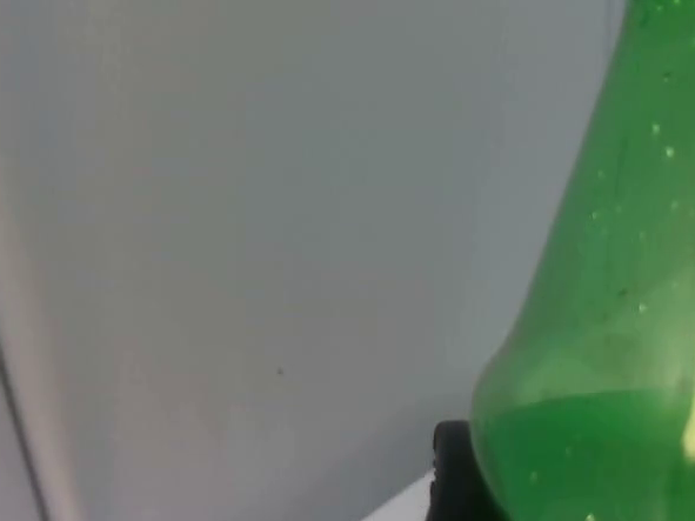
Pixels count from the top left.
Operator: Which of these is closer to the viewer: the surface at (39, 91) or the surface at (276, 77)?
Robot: the surface at (39, 91)
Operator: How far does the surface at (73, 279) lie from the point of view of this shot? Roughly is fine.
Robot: 25 cm
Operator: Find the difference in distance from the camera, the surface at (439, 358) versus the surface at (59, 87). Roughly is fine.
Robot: 18 cm
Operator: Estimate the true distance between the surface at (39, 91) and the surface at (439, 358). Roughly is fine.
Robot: 26 cm
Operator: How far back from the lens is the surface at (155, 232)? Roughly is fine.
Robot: 26 cm
